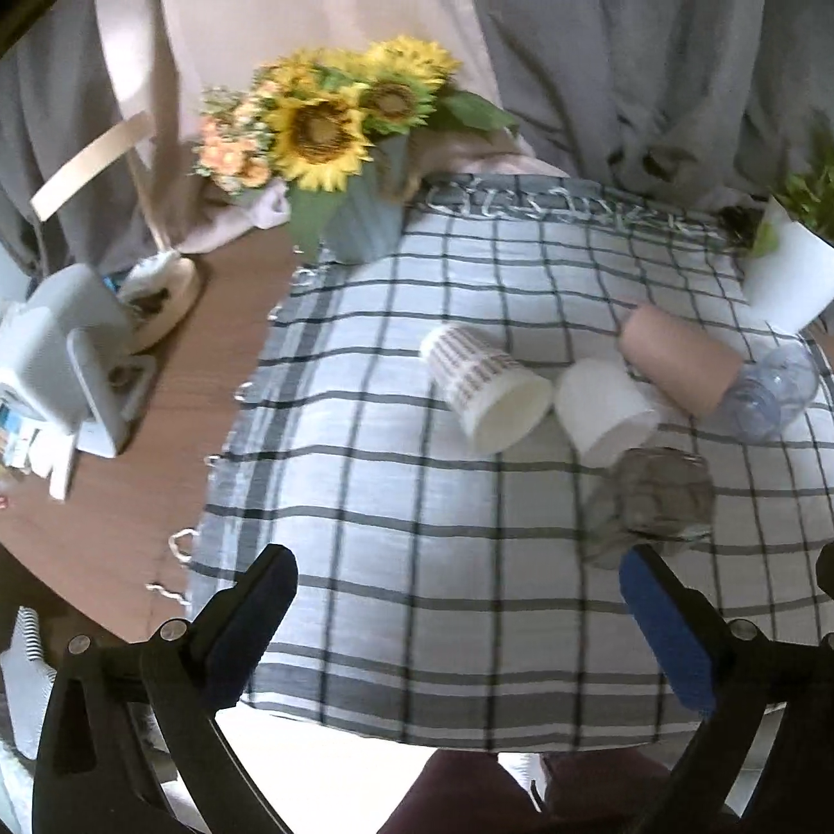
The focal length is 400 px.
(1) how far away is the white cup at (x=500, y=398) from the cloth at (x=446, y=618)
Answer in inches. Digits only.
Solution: 6.1
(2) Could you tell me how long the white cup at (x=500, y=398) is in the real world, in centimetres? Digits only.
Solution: 10.1
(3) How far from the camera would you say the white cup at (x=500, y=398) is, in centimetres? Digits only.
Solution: 25.7
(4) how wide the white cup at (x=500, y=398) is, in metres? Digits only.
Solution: 0.058
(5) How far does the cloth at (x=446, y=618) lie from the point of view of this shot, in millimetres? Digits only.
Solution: 250
